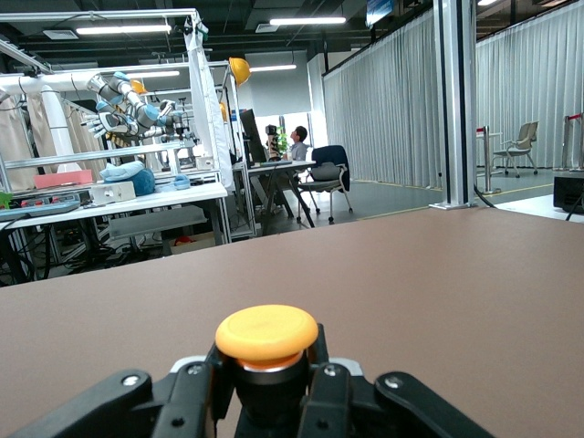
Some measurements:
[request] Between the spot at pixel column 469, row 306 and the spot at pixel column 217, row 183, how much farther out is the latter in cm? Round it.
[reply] Approximately 193 cm
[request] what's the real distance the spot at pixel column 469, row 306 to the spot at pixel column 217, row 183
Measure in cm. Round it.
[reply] Approximately 205 cm
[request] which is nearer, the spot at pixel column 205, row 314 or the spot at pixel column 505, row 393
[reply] The spot at pixel column 505, row 393
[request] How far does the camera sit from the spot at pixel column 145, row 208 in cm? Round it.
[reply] Approximately 163 cm
